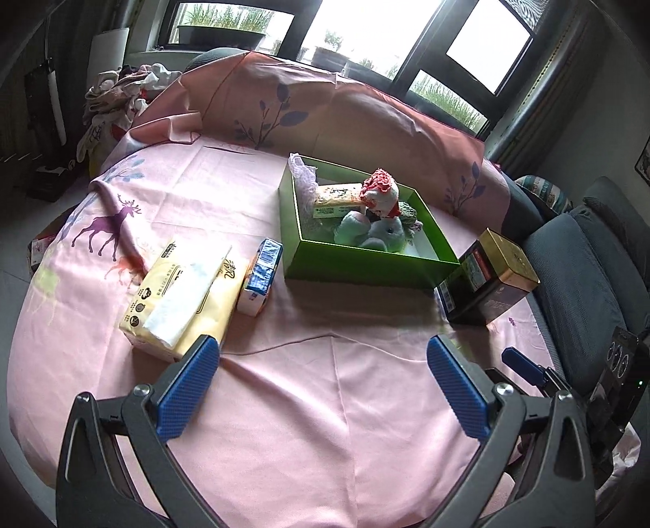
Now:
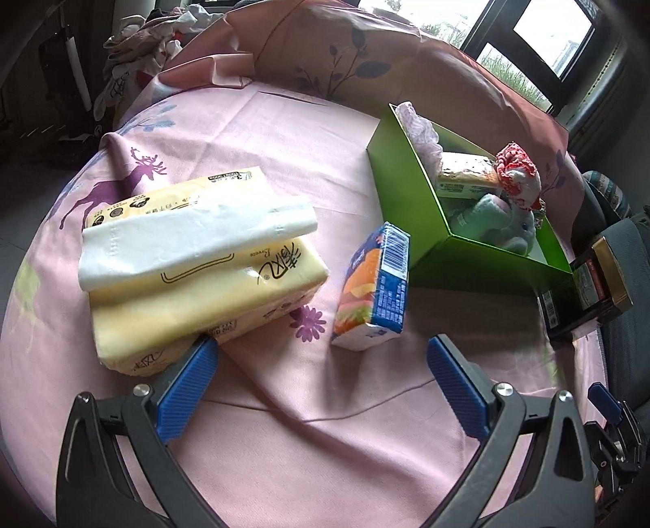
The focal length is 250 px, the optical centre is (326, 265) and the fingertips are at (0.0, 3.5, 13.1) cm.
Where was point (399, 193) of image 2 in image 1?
[288, 219]
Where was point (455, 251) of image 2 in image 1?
[311, 251]
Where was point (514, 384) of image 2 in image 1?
[397, 353]
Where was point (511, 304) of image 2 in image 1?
[396, 293]
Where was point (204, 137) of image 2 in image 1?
[164, 187]
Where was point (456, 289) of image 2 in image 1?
[335, 282]
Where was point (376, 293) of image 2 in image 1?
[251, 274]
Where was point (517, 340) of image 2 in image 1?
[401, 319]
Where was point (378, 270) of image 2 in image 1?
[255, 263]
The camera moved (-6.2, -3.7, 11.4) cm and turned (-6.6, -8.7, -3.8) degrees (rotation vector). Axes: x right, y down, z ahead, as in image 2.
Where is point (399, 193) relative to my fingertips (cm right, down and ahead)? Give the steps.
In image 1: (288, 219)
Lens distortion: too large to triangulate
Estimated depth ≈ 20.8 cm
Right of the camera ≈ 6.5 cm
Down from the camera ≈ -6.4 cm
From the fingertips = (right, down, depth) - fingertips = (6.5, -6.4, 20.8) - (0.0, 3.5, 13.1) = (6.5, -9.9, 7.7) cm
Would closing now pinch that exact spot? no
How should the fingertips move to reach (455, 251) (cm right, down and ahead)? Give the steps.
In image 1: (311, 251)
Lens distortion: too large to triangulate
Estimated depth ≈ 15.8 cm
Right of the camera ≈ 9.1 cm
Down from the camera ≈ -1.0 cm
From the fingertips = (right, down, depth) - fingertips = (9.1, -1.0, 15.8) - (0.0, 3.5, 13.1) = (9.1, -4.5, 2.7) cm
Would closing now pinch that exact spot? no
